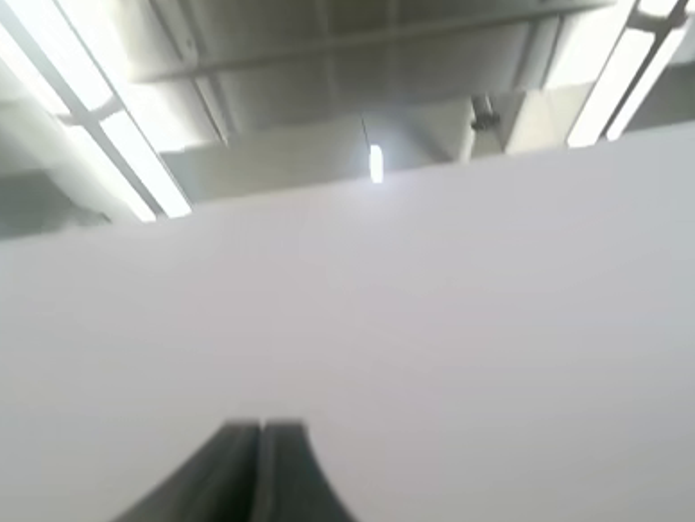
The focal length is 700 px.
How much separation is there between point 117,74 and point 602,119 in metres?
1.886

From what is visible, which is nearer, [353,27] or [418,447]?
[418,447]

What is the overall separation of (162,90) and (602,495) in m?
2.316

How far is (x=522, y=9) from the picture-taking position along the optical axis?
7.940 ft

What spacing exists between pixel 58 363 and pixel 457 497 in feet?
1.194

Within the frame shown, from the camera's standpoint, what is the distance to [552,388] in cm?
57.2

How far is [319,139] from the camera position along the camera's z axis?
370.7cm

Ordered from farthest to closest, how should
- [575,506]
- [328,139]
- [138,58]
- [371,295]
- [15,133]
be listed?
[328,139]
[15,133]
[138,58]
[371,295]
[575,506]

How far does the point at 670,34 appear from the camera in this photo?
7.746 ft

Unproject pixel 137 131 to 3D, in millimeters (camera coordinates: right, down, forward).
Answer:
(-751, -459, 2489)

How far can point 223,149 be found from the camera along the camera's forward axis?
3680mm

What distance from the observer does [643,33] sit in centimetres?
234.5

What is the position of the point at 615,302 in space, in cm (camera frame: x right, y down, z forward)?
(22.7, 3.5, 59.2)

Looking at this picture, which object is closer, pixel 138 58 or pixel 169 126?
pixel 138 58

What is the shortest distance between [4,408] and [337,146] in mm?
3274

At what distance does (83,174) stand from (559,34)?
209.7cm

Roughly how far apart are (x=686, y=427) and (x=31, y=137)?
2689mm

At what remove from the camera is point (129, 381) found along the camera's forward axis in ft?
1.973

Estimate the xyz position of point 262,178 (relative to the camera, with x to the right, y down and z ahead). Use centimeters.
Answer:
(-47.8, -45.9, 392.3)

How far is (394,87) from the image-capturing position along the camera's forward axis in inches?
108.13

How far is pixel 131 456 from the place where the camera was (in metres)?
0.581

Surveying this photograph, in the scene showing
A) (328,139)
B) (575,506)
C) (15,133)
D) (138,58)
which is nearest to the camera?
(575,506)

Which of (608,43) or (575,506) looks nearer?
(575,506)
